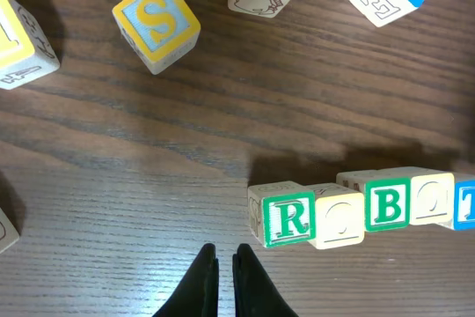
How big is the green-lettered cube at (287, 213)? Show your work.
Real size ~ 3.6 cm
Edge pixels: (250, 216), (314, 211)
Size in the image = sqrt((314 - 250)**2 + (216 - 211)**2) = 64 px
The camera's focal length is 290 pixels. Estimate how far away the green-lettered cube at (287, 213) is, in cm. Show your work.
Depth = focal length * real size / size in the image = 290 * 3.6 / 64 = 16.3 cm
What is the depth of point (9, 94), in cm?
14.9
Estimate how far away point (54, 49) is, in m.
0.150
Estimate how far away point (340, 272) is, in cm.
19.7
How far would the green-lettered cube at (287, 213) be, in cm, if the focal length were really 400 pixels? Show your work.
Depth = focal length * real size / size in the image = 400 * 3.6 / 64 = 22.5 cm
